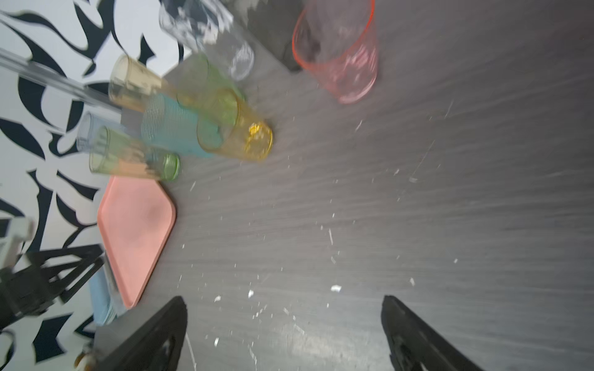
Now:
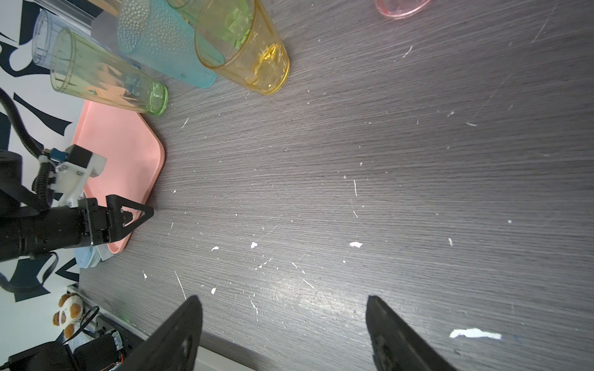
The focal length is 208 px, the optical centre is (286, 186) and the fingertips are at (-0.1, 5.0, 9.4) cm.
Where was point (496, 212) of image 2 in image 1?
[444, 253]
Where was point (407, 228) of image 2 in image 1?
[376, 270]
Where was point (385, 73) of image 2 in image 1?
[345, 142]
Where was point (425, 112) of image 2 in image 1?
[377, 171]
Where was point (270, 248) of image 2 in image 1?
[265, 296]
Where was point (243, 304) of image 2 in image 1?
[243, 354]
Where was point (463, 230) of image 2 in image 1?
[421, 271]
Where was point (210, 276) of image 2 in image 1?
[214, 327]
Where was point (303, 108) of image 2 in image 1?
[285, 170]
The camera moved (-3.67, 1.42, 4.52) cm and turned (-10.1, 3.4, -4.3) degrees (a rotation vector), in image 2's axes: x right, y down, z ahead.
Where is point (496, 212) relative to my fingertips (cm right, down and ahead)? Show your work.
In image 1: (444, 253)
Lens distortion: small
With the camera's turn undone = (444, 253) rotated by (10.1, -3.4, 4.3) degrees = (416, 223)
Parallax in x = 416 - 496 = -80 px
Pixels from centre = 416 - 286 = 130 px
Depth = (focal length * move right - pixels from centre * move ahead) / parallax = (208 * (-3.67) - 130 * 4.52) / (-80) = (-763.36 - 587.6) / (-80) = -1350.96 / (-80) = 16.9 cm
Right of the camera: about 17.2 cm
Down from the camera: about 2.0 cm
Offset = (right, down, depth) - fingertips = (17.2, 2.0, 16.9) - (-0.1, 5.0, 9.4) = (17.3, -3.0, 7.5) cm
Between the fingers? no
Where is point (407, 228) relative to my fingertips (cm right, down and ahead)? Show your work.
In image 1: (376, 270)
Lens distortion: small
With the camera's turn undone = (376, 270) rotated by (10.1, -3.4, 4.3) degrees = (353, 234)
Parallax in x = 353 - 407 = -54 px
Pixels from centre = 353 - 286 = 67 px
Depth = (focal length * move right - pixels from centre * move ahead) / parallax = (208 * (-3.67) - 67 * 4.52) / (-54) = (-763.36 - 302.84) / (-54) = -1066.2 / (-54) = 19.7 cm
Right of the camera: about 11.5 cm
Down from the camera: about 3.7 cm
Offset = (right, down, depth) - fingertips = (11.5, 3.7, 19.7) - (-0.1, 5.0, 9.4) = (11.6, -1.3, 10.3) cm
Between the fingers? no
